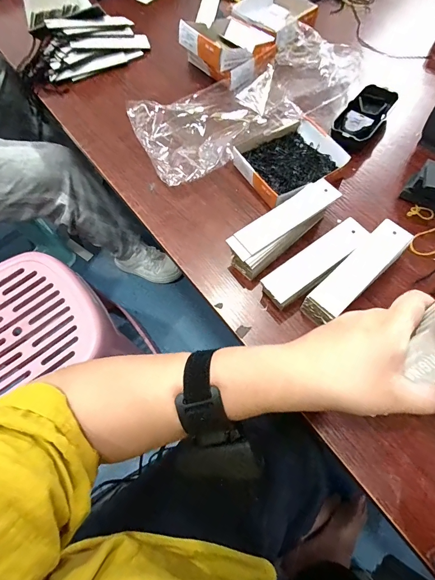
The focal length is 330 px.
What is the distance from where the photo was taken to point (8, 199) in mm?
787

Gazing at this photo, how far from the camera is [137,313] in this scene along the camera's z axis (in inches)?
44.68

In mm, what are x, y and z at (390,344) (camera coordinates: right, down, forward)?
(122, 38, 234)

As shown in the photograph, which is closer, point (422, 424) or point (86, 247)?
point (422, 424)

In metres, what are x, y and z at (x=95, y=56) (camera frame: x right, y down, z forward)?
(-0.202, -0.386, 0.547)

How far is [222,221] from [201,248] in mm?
46

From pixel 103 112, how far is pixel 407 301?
0.497 m

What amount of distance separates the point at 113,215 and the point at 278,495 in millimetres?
823

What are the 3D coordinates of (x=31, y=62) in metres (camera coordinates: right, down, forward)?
(-0.311, -0.379, 0.552)

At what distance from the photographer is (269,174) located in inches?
16.64

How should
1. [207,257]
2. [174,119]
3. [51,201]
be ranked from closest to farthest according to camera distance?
[207,257]
[174,119]
[51,201]

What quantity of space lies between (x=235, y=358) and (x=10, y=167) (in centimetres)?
76.2

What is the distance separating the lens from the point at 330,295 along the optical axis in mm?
318

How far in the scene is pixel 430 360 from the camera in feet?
0.751

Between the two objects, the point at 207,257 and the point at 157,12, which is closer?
the point at 207,257

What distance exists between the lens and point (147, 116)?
47.1cm

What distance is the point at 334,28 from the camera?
1.864ft

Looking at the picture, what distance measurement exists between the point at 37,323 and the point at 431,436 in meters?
0.661

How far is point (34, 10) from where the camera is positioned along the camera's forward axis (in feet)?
1.964

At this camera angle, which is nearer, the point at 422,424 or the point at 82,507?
the point at 82,507

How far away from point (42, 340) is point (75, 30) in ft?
1.757

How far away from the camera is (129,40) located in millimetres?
563

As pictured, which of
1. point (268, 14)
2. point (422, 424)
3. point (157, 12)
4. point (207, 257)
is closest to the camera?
point (422, 424)
